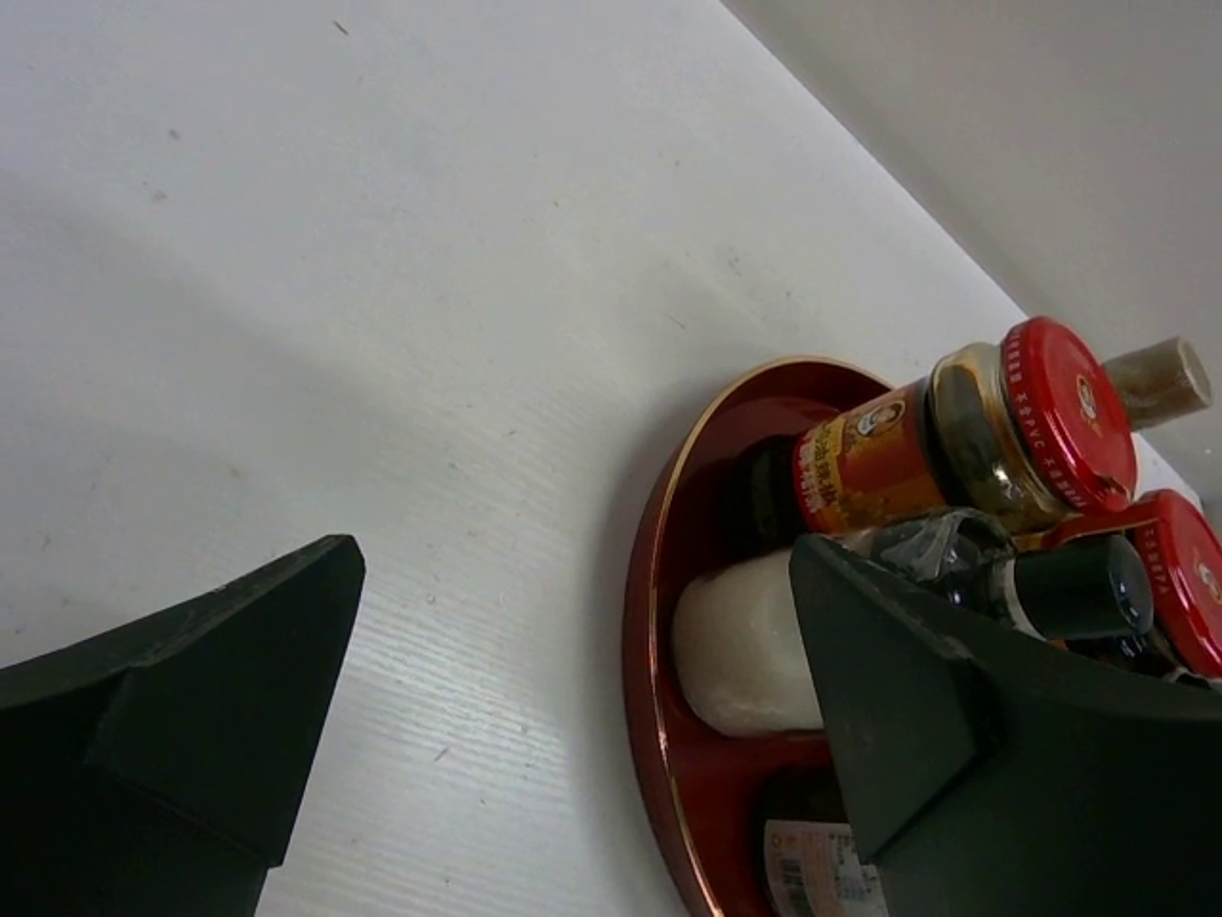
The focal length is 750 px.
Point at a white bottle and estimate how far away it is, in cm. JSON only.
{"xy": [736, 639], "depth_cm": 25.1}
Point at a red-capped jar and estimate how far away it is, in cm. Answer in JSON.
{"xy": [1177, 545], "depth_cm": 23.8}
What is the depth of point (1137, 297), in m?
0.614
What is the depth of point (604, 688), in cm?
25.7
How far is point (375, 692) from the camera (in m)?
0.210
